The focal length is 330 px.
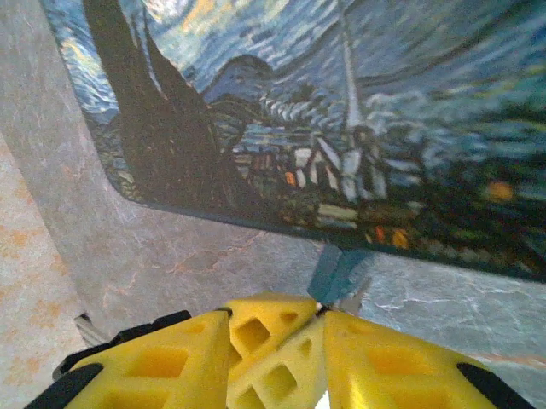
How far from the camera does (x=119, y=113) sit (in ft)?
0.321

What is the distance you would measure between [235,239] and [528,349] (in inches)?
6.10

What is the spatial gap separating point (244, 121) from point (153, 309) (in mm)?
338

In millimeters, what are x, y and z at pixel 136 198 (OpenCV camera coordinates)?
(-47, -1, 112)

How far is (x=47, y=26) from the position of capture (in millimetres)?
255

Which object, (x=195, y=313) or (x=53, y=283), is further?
(x=53, y=283)

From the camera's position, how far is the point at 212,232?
0.227 metres

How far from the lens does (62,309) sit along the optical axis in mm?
609

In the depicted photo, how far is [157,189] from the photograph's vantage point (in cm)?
10.1

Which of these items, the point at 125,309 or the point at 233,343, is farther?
the point at 125,309

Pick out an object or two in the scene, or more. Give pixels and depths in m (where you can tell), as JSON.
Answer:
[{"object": "padlock", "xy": [334, 274]}, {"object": "bench", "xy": [171, 247], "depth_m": 0.272}]

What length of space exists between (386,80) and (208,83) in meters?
0.038

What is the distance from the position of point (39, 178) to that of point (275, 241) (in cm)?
37.9

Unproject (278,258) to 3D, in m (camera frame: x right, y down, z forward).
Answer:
(0.001, 0.033, 0.196)

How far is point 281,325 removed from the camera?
120 millimetres

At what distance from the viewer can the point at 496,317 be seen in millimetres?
131

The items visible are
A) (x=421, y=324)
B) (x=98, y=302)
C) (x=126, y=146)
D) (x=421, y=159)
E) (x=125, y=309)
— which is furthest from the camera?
(x=98, y=302)

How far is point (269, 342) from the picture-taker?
11.9 cm
